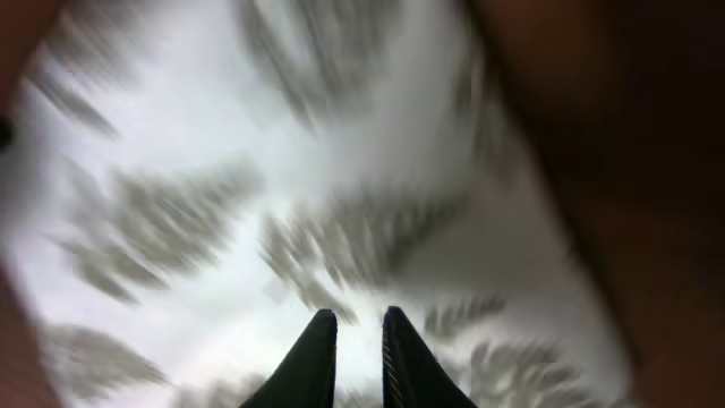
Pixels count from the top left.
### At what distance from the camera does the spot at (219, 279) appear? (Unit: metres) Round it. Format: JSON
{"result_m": 0.14}

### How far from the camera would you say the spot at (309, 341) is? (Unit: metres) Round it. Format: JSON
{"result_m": 0.07}

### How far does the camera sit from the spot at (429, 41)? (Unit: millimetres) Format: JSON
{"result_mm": 106}

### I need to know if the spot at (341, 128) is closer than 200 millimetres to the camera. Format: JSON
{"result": true}

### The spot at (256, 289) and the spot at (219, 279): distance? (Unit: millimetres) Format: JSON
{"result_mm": 16}

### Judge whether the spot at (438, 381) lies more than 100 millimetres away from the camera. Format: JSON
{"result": false}

